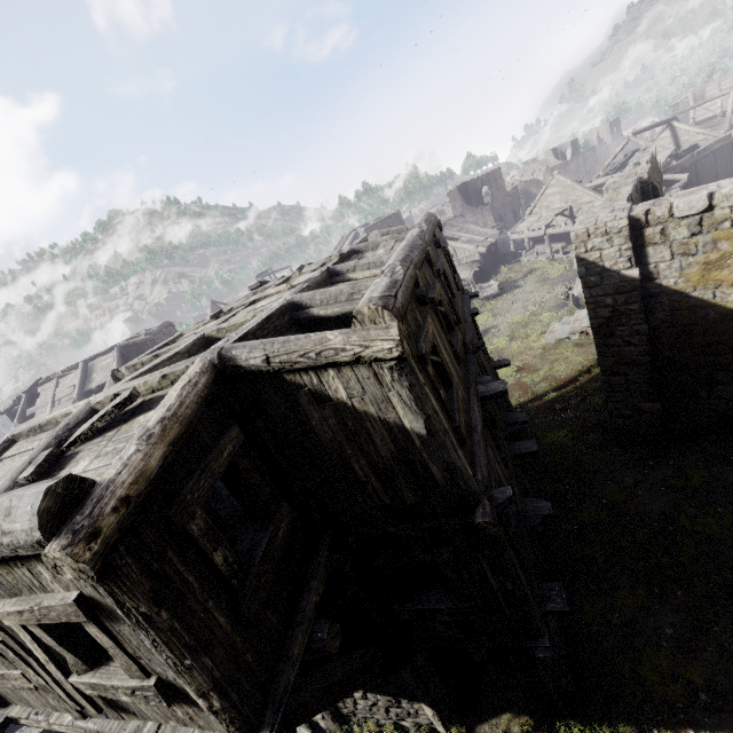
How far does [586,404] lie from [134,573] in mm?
16466

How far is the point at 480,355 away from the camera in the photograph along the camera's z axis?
10305mm

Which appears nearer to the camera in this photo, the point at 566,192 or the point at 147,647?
the point at 147,647

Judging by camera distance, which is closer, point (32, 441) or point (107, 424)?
point (107, 424)

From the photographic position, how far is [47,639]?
12.0ft

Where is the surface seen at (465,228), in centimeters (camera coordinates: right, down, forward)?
(1096, -1526, 4053)

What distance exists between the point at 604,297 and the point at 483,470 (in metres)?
7.87

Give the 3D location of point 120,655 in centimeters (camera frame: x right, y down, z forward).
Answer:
(-225, 265, 336)

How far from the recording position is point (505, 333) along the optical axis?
24.2 meters

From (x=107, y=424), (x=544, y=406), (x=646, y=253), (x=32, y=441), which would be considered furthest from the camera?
(x=544, y=406)

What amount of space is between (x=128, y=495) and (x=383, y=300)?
3069 mm

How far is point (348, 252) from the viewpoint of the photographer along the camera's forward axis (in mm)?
9875

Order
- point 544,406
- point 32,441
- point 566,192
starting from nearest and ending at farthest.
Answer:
point 32,441
point 544,406
point 566,192

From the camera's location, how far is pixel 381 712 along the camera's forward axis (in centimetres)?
730

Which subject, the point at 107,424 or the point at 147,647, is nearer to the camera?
the point at 147,647

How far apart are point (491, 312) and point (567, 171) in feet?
227

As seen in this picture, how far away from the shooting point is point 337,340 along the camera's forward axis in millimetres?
4129

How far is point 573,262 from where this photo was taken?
1190 inches

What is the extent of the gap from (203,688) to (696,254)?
12297 millimetres

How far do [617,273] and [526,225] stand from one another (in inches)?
1159

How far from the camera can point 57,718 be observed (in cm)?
470

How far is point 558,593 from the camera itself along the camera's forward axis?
6008mm

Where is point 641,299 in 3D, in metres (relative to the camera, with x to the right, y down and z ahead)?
(7.40, -1.80, 9.84)
